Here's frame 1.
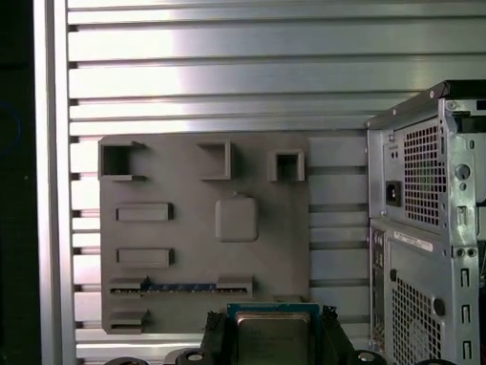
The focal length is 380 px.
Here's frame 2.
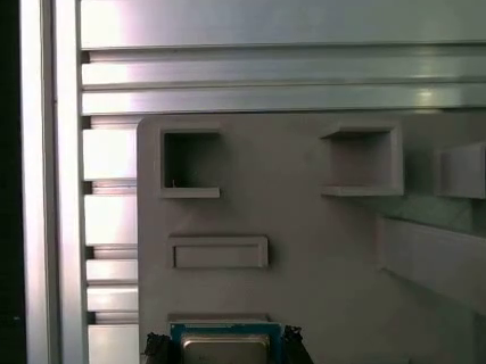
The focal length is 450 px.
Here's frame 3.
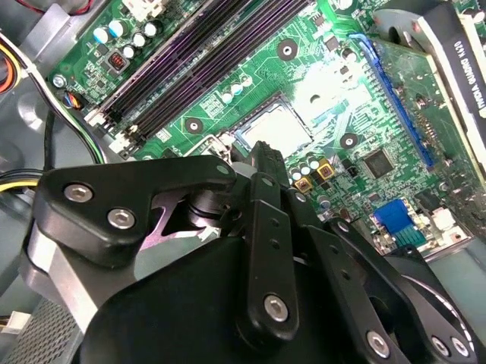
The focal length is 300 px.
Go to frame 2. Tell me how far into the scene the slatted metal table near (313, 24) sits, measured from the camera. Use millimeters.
278 mm

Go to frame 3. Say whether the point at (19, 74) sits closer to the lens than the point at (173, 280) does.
no

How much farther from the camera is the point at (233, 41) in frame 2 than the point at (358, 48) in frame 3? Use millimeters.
99 mm

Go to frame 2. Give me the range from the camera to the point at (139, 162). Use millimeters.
265 mm

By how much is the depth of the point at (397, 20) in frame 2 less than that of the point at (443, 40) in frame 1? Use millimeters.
113 mm

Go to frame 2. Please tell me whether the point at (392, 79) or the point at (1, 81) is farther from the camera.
the point at (1, 81)

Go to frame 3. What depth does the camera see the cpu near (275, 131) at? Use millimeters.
197 mm

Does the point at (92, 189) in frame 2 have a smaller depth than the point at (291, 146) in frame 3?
no

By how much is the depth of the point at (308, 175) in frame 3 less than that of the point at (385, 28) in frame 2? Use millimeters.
61 mm

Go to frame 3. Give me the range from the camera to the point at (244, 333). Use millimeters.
61 mm

